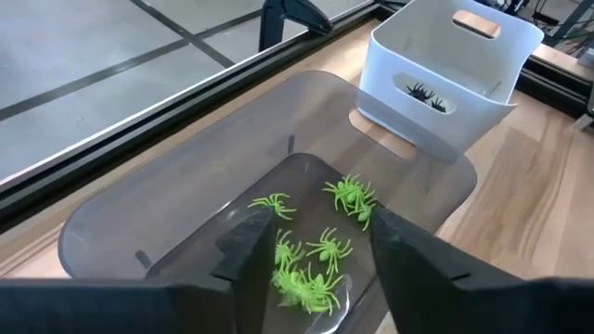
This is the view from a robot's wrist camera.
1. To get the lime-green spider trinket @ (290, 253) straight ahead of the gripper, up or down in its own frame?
down
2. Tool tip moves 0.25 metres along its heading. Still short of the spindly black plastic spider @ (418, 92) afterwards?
no
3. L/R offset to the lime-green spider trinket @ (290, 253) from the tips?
0.017 metres left
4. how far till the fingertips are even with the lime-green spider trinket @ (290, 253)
roughly 0.084 metres
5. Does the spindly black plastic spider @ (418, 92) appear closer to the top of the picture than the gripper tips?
yes
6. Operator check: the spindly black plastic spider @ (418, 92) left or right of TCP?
right
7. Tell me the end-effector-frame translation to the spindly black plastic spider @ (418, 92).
0.100 metres right, 0.028 metres up, 0.192 metres forward
